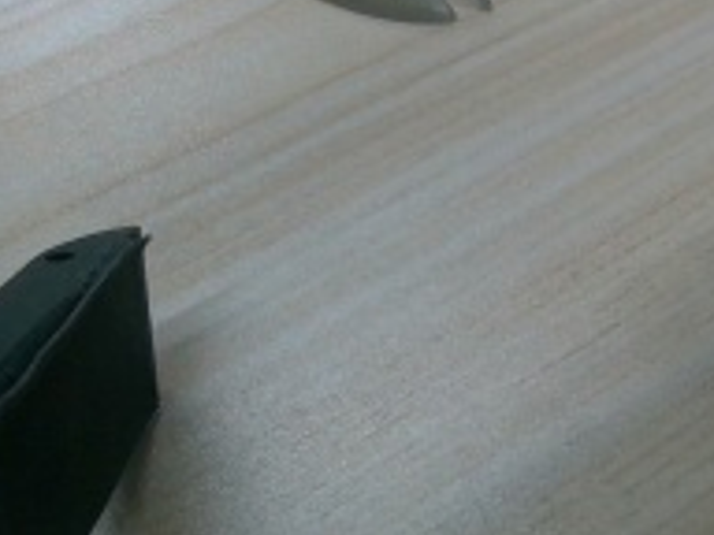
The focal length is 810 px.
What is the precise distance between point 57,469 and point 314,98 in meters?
0.074

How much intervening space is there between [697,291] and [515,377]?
0.097ft

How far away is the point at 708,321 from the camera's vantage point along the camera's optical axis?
0.110 meters

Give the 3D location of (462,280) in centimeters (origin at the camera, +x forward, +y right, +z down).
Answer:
(11.4, 1.5, 0.2)

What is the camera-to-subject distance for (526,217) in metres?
0.118

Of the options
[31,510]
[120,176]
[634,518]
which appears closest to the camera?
[31,510]

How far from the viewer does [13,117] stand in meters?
0.127

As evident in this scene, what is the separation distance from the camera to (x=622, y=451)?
103 mm

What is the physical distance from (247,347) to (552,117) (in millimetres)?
59

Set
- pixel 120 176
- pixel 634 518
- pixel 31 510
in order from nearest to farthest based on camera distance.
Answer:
pixel 31 510 < pixel 634 518 < pixel 120 176

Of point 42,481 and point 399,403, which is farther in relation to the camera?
point 399,403

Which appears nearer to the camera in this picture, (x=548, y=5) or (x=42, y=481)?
(x=42, y=481)

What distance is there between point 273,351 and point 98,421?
1.37 inches

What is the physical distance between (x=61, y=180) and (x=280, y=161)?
0.107 feet

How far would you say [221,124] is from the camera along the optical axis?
126 millimetres

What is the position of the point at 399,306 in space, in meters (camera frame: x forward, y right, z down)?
(0.113, 0.006, 0.005)

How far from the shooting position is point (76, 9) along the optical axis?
0.447 feet

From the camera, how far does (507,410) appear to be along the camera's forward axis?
0.348 feet

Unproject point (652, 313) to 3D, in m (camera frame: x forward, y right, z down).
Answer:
(0.111, 0.041, 0.006)

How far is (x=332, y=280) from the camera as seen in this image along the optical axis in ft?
0.375

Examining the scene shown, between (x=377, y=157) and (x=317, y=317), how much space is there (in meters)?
0.027

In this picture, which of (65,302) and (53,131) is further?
(53,131)

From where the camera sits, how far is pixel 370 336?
111mm
